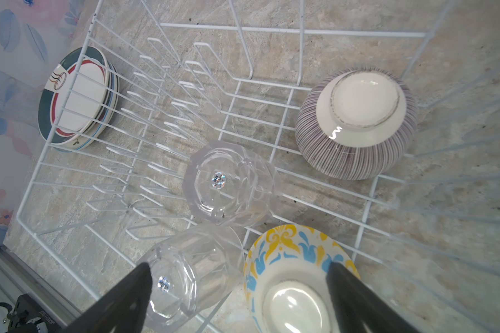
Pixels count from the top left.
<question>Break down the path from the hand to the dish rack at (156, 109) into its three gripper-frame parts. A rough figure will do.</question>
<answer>6 inches left, 1 inch up and 12 inches forward</answer>
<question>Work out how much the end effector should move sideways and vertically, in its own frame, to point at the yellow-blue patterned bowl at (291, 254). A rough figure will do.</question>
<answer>2 inches right, 2 inches down</answer>
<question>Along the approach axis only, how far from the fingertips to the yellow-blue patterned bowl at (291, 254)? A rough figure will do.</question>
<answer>Roughly 2 inches</answer>
